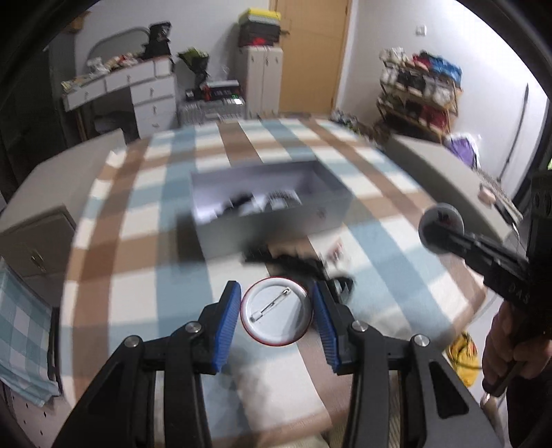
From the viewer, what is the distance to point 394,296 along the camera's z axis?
0.217m

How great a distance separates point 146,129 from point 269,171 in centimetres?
159.5

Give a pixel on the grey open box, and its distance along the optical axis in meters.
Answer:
(273, 221), 0.221 meters

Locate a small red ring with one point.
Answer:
[336,250]

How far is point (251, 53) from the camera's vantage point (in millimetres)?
1107

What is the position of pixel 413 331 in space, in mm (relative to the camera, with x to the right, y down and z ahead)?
(154, 108, 185)

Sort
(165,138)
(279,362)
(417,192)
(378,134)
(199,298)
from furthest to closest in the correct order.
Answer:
(378,134) → (165,138) → (417,192) → (199,298) → (279,362)

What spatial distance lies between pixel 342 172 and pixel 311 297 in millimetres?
341

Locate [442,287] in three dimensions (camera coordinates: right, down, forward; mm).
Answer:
(233, 74, 225)

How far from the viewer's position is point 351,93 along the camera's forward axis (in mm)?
1924

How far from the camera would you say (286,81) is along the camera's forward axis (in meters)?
1.800

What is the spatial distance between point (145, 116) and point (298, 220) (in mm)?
1663

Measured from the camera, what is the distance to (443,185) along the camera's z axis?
379mm

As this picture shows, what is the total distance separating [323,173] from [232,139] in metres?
0.292

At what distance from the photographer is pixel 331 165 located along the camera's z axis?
0.413 meters

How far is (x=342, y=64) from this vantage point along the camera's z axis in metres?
1.743

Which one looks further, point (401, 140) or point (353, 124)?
point (353, 124)

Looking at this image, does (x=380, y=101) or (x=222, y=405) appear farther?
(x=380, y=101)

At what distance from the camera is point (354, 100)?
1.912 metres
